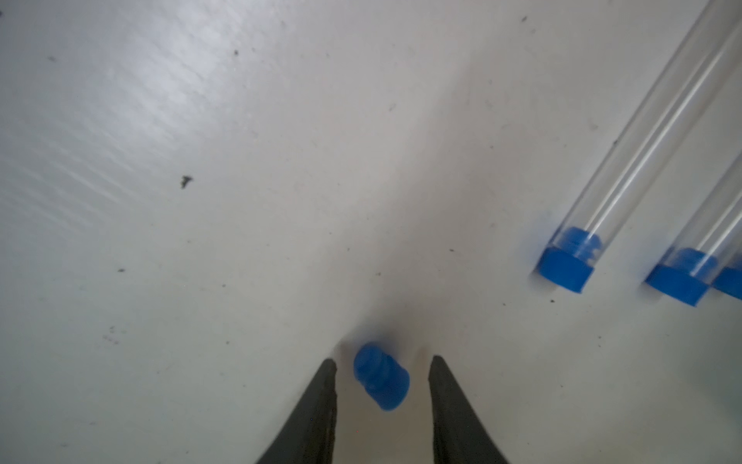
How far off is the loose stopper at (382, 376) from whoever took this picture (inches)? ~3.9 in
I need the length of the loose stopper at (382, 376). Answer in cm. ~2.5 cm
